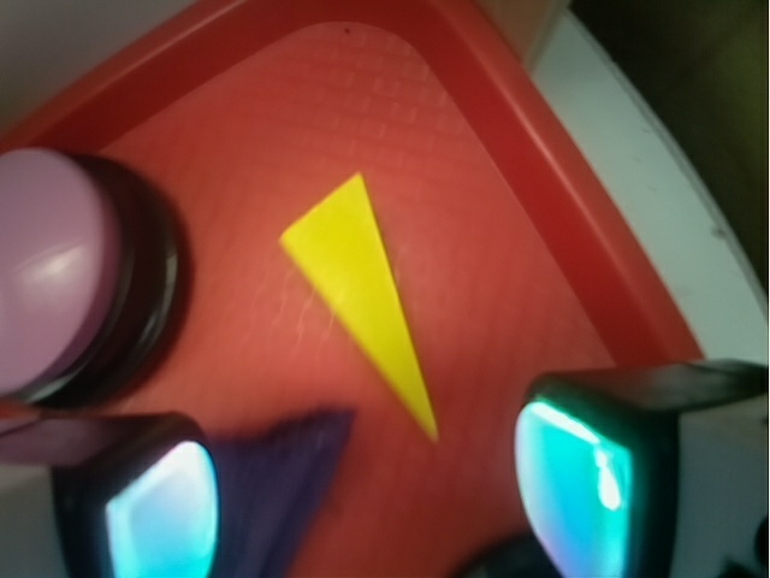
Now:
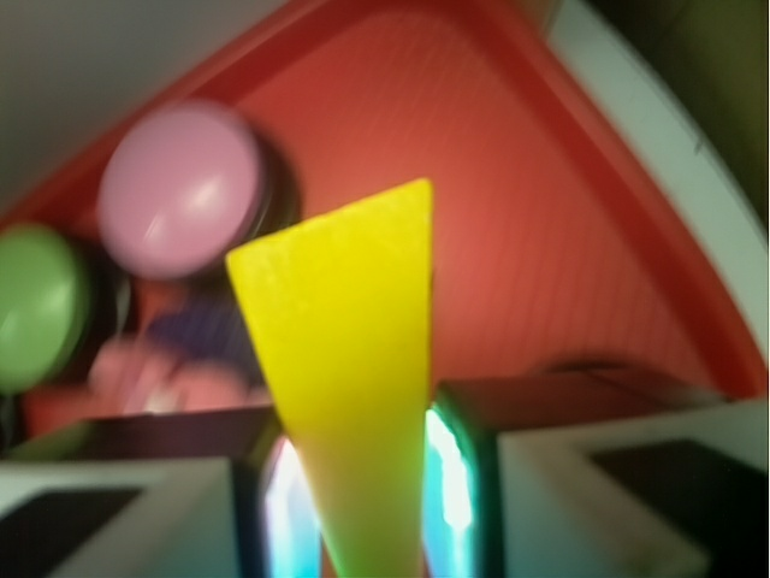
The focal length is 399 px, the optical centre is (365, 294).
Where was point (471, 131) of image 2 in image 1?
[424, 190]
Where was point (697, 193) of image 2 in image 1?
[713, 290]
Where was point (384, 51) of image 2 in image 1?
[319, 73]
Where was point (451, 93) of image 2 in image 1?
[403, 136]
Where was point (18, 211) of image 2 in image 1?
out of view
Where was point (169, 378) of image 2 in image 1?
out of view
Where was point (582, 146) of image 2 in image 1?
[571, 222]
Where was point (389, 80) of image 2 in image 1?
[322, 112]
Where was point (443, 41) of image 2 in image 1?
[397, 65]
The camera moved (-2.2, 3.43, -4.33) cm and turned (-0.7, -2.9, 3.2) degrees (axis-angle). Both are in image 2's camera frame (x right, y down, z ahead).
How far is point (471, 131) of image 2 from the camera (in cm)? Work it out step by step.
In image 1: (424, 190)
Lens distortion: small
With the camera's turn undone = (424, 190) rotated by (0.7, 2.9, -3.2) degrees = (439, 180)
Shift in y = 180 - 131 = 49 px
Pixels from centre = 180 - 294 = -114 px
Depth = (focal length * move down - pixels from centre * move ahead) / shift = (399 * 3.43 - (-114) * (-4.33)) / 49 = (1368.57 - 493.62) / 49 = 874.95 / 49 = 17.9 cm
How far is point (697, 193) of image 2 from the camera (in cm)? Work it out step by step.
In image 1: (713, 290)
Lens distortion: too large to triangulate
Depth by eye ~ 16.0 cm
